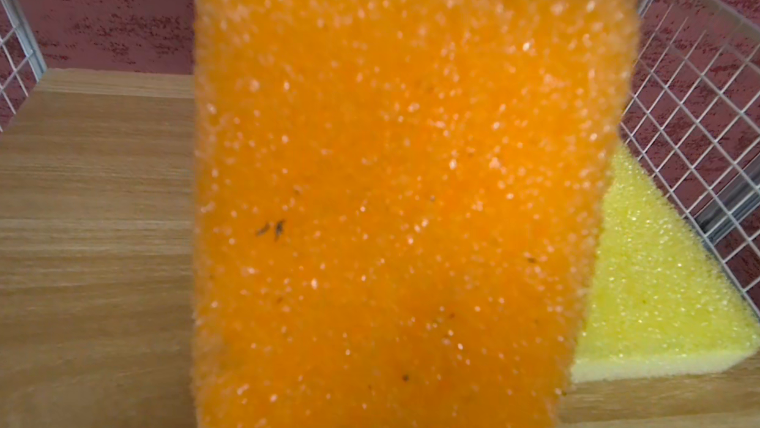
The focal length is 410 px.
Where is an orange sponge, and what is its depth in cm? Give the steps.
Pixel: (388, 207)
Opposite edges: (194, 268), (593, 270)
Apparent size = √((593 − 194)² + (270 − 268)²) = 399 px
True size ≈ 5.8 cm
Depth = focal length × true size ÷ apparent size = 410 × 5.8 ÷ 399 = 6.0 cm
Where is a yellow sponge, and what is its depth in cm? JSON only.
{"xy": [655, 283], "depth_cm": 13.6}
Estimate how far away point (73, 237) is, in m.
0.15
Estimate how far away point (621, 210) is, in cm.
15.5
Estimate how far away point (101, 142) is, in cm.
17.6
